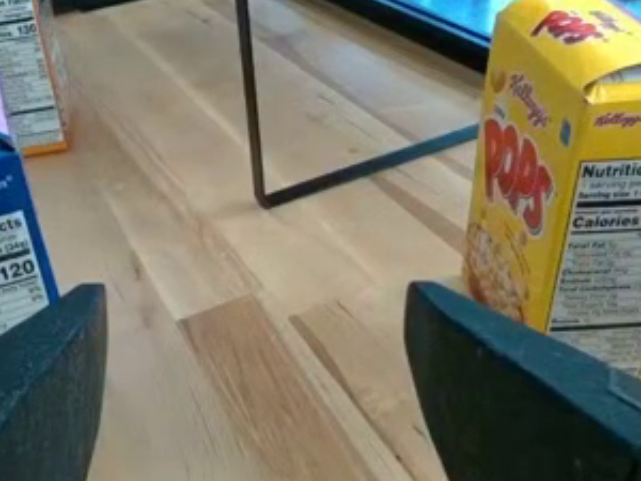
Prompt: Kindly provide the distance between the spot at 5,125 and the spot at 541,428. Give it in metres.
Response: 0.176 m

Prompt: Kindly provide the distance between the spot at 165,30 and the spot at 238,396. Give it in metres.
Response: 0.430 m

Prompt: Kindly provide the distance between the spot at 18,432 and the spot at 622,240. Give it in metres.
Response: 0.204 m

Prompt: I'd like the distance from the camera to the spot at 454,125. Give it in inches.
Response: 17.7 in

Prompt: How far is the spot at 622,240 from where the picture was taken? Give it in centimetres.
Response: 23.0 cm

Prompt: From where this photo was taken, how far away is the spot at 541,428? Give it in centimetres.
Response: 7.6 cm

